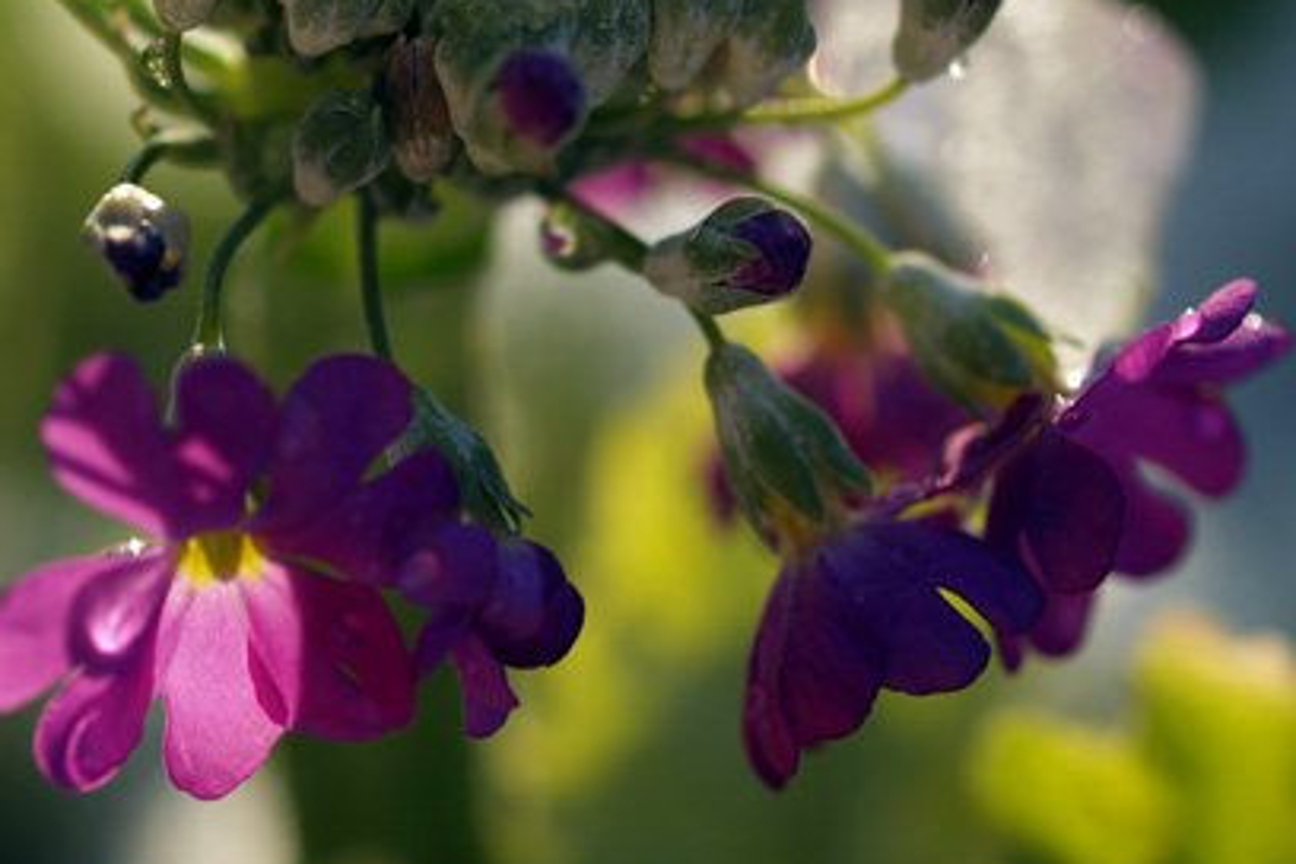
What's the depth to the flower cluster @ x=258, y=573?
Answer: Looks like 14.2 centimetres.
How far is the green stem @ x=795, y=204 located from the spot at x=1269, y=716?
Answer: About 5.6 centimetres apart.
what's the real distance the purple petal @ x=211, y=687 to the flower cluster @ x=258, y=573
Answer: Somewhere around 0.5 centimetres.
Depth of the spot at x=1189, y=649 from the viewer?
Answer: It's 19.5 centimetres away.
